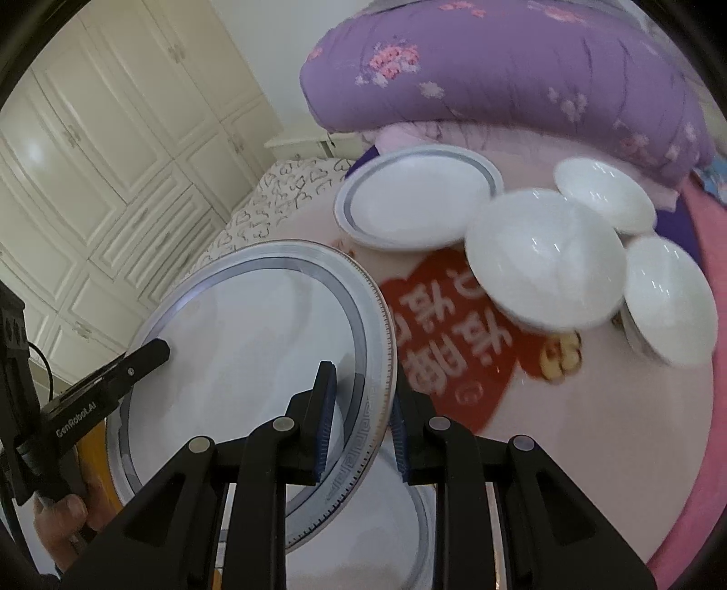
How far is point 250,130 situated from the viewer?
1.581 metres

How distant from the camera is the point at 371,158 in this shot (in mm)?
670

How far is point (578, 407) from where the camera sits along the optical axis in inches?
5.84

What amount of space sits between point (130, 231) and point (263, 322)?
1698mm

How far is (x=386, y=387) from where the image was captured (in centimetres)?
10.1

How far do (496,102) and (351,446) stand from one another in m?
0.562

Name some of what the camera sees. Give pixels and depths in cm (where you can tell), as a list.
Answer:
- round pink table (592, 430)
- smaller grey-rimmed plate (419, 199): 32.5 cm

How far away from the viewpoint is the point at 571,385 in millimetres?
160

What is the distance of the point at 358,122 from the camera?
0.603m

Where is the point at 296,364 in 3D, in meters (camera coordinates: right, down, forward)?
(-0.033, 0.036, 0.145)

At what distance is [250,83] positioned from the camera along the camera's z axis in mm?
1404

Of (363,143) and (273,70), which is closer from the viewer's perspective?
(363,143)

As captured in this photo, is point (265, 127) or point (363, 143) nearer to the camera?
point (363, 143)

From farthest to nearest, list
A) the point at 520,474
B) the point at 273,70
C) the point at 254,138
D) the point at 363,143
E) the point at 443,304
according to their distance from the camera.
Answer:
the point at 254,138 > the point at 273,70 > the point at 363,143 > the point at 443,304 > the point at 520,474

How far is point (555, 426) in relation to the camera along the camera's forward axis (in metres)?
0.149

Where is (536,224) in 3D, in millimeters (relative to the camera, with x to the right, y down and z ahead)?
(146, -59, 189)

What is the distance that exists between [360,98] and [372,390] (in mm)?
639

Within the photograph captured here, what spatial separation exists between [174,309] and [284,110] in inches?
77.08
